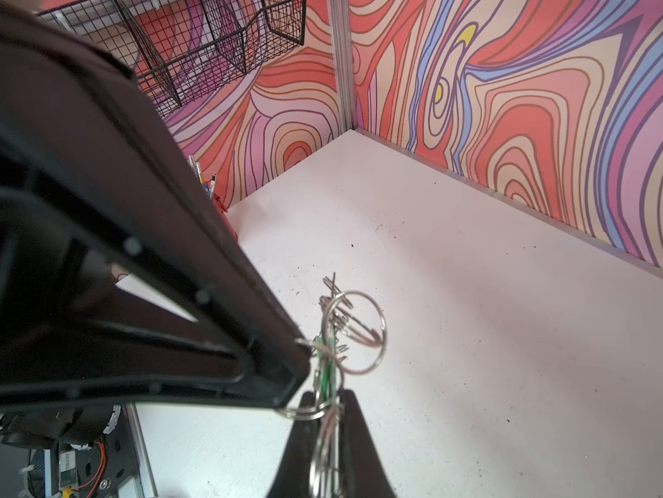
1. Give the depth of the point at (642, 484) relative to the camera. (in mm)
approx. 301 millimetres
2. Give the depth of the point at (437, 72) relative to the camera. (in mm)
approx. 567 millimetres
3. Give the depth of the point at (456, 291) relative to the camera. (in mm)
approx. 458 millimetres
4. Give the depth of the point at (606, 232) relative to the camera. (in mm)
approx. 485 millimetres
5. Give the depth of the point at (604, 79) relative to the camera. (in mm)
approx. 397 millimetres
